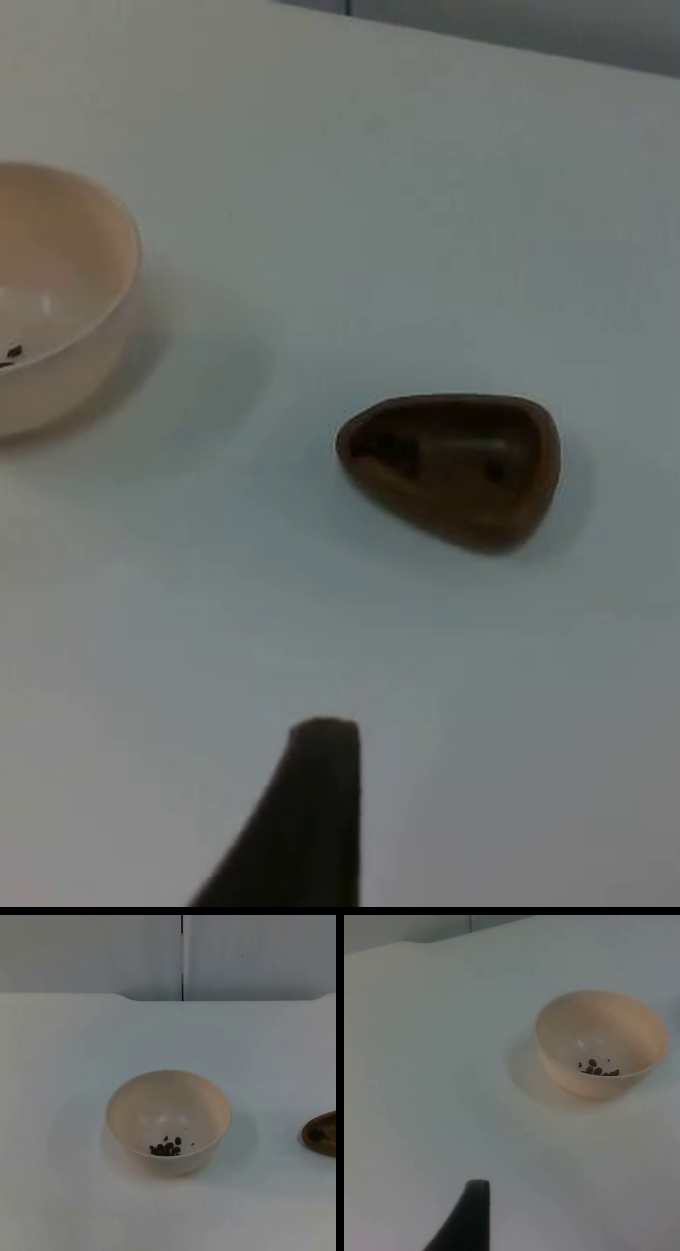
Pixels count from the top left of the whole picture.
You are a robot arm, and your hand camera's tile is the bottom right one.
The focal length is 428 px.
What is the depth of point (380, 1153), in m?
0.456
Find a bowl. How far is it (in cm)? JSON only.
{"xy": [602, 1042], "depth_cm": 55.1}
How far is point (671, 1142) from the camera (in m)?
0.463
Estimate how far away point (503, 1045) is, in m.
0.565
